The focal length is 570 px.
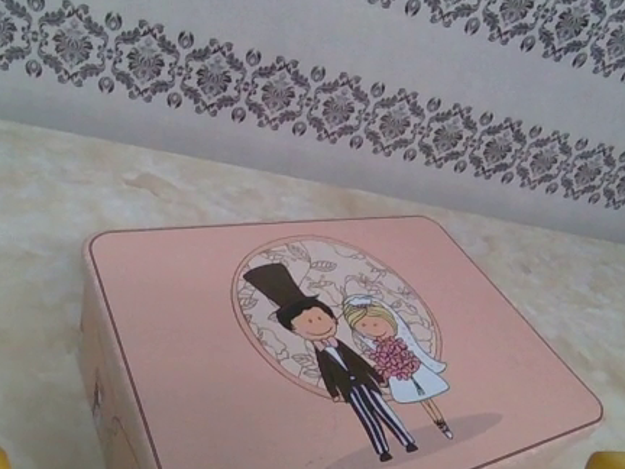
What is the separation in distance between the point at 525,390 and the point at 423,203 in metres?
0.35

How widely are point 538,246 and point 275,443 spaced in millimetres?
478

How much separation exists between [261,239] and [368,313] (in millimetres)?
74

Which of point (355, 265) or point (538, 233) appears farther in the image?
point (538, 233)

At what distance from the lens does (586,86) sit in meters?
0.58

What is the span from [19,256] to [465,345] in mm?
289

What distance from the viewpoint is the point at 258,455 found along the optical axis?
0.718 feet

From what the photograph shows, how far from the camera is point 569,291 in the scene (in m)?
0.57

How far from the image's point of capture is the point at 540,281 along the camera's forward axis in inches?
22.21

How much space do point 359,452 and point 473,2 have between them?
0.42m

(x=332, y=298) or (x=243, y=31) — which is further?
(x=243, y=31)

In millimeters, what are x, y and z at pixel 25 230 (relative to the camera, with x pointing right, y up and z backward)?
(-201, 3, -391)

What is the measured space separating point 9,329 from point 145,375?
0.474ft

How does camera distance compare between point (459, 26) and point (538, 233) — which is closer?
point (459, 26)

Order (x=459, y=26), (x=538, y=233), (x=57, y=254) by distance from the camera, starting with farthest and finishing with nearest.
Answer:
(x=538, y=233) > (x=459, y=26) > (x=57, y=254)

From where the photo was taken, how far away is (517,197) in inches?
25.50

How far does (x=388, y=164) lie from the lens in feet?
1.96

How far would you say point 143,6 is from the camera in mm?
469

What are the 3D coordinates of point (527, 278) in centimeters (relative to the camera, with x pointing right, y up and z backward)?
(21.0, -4.4, -56.1)

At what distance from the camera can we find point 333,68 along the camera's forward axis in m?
0.53

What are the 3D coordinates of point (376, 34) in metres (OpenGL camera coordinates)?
(0.056, 0.176, -0.514)

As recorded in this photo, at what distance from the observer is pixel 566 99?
0.58 metres

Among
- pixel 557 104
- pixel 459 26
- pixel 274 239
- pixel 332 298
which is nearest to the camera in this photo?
pixel 332 298
